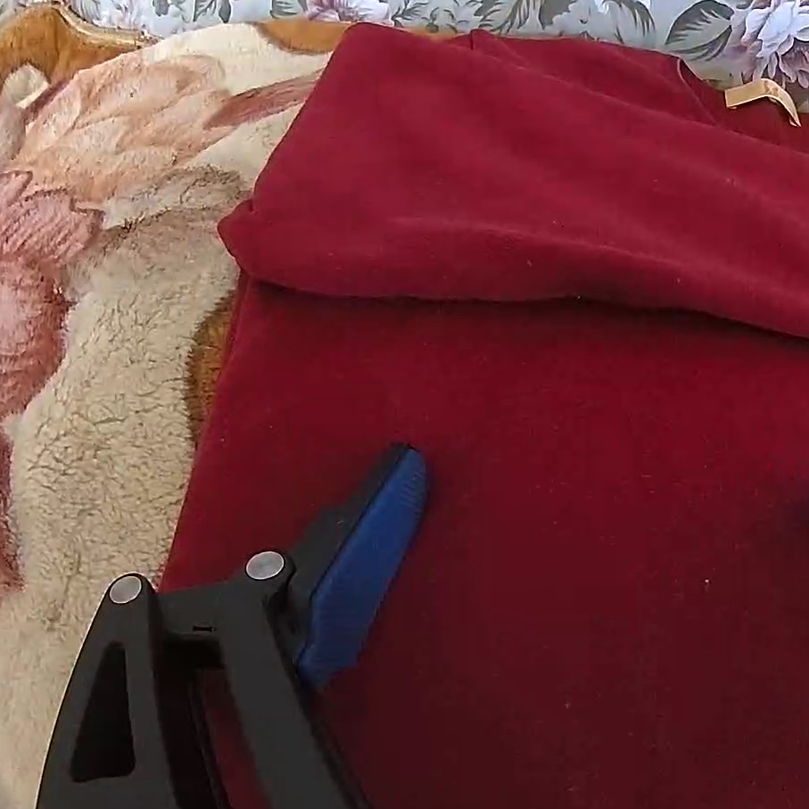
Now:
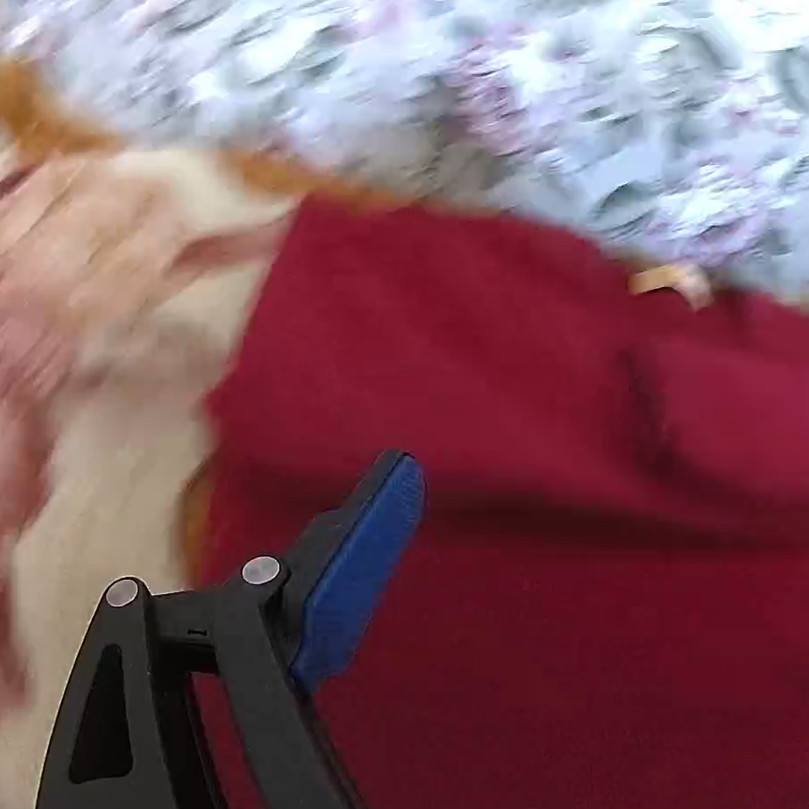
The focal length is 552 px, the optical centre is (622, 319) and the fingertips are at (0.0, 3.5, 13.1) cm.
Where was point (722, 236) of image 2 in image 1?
out of view
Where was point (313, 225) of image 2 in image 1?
[359, 54]
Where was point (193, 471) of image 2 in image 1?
[215, 306]
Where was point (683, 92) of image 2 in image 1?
out of view
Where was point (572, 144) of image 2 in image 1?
out of view
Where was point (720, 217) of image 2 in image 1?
[808, 32]
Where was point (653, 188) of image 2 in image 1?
[731, 5]
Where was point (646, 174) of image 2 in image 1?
out of view
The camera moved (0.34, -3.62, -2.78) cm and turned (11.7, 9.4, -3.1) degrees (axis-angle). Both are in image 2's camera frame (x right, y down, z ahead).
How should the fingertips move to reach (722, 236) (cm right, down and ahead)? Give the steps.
Same point in image 1: out of view, so can't triangulate
Estimated depth ≈ 36.3 cm
Right of the camera ≈ 6.8 cm
Down from the camera ≈ -5.5 cm
From the fingertips = (right, down, depth) − fingertips = (6.8, -5.5, 36.3) − (0.0, 3.5, 13.1) = (6.8, -9.0, 23.2) cm
Between the fingers? no
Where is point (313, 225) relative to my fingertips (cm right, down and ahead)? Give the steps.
Same point in image 1: (359, 54)
Lens distortion: too large to triangulate
Estimated depth ≈ 22.9 cm
Right of the camera ≈ -14.6 cm
Down from the camera ≈ -4.5 cm
From the fingertips = (right, down, depth) − fingertips = (-14.6, -4.5, 22.9) − (0.0, 3.5, 13.1) = (-14.6, -8.0, 9.8) cm
Between the fingers? no
